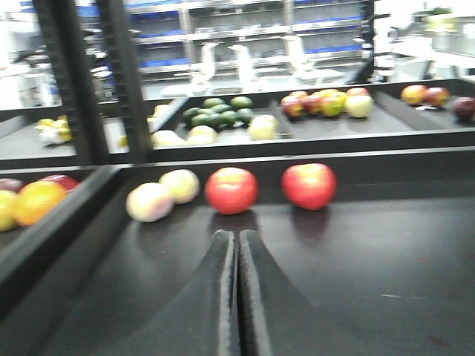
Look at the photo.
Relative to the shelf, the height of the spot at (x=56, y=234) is 2.2 inches.
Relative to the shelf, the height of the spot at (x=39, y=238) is 2.6 inches.
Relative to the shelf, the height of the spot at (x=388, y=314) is 0.0 inches.
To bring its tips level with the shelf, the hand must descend 11.1 inches.
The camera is 14.0 inches above the shelf.
